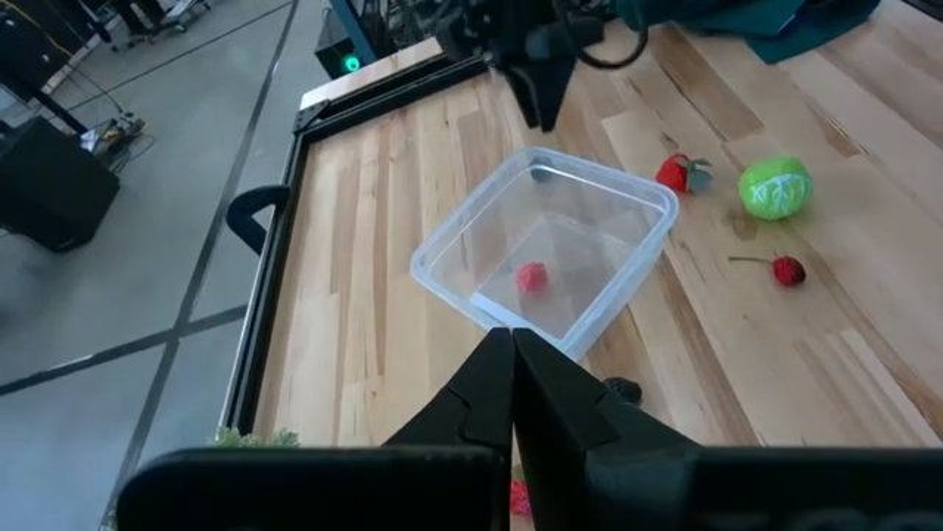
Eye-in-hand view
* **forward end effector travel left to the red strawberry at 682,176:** 32.9 cm
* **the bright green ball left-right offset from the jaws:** 21.5 cm to the right
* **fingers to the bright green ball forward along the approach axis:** 26.4 cm
